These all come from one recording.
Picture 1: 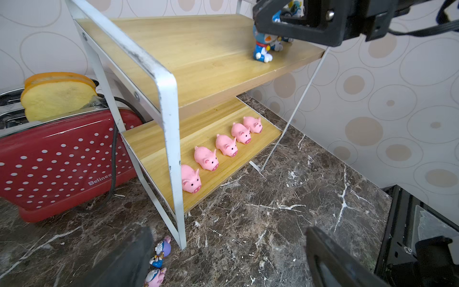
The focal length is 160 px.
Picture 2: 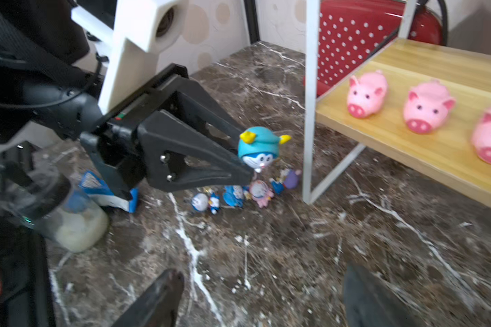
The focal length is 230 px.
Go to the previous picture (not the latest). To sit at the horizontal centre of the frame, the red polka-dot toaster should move right.
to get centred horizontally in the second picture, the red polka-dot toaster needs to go left.
